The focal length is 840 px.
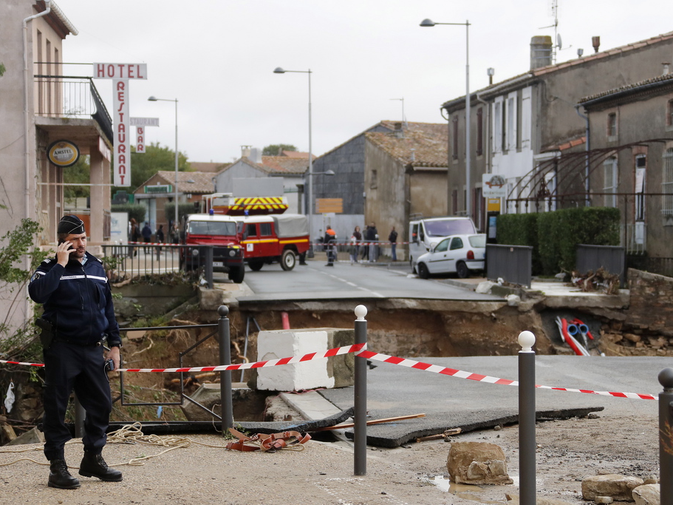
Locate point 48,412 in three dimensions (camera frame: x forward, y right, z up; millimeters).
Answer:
(5724, -1949, -1080)

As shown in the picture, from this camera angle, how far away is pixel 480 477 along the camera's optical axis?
5.86 meters

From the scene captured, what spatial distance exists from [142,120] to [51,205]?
391 inches

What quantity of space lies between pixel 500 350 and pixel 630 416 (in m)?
11.0

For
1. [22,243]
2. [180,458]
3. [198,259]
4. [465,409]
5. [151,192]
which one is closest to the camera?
[180,458]

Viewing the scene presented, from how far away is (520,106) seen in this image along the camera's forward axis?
35.4m

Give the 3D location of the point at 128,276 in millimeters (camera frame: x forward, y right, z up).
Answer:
(21615, -5311, -624)

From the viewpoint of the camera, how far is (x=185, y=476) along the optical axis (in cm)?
593

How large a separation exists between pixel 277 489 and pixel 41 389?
7.59 metres

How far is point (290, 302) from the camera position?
64.4ft

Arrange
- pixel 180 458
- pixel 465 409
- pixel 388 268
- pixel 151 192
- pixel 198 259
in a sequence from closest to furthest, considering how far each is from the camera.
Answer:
pixel 180 458 < pixel 465 409 < pixel 198 259 < pixel 388 268 < pixel 151 192

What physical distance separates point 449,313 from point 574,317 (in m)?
2.92

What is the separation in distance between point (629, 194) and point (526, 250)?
13.4 ft

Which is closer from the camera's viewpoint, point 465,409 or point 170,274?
point 465,409

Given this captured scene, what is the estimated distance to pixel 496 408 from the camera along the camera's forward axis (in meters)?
8.65

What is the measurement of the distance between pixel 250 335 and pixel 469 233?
13.9 m

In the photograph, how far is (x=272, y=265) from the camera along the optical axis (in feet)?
122

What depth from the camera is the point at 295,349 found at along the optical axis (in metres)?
9.93

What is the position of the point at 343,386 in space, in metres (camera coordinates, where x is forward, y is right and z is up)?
(10.12, 0.09, -1.61)

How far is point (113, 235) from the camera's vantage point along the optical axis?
139 feet

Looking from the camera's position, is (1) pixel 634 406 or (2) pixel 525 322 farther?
(2) pixel 525 322

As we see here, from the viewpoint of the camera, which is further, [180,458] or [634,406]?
[634,406]

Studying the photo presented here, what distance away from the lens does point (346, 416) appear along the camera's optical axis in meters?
7.88
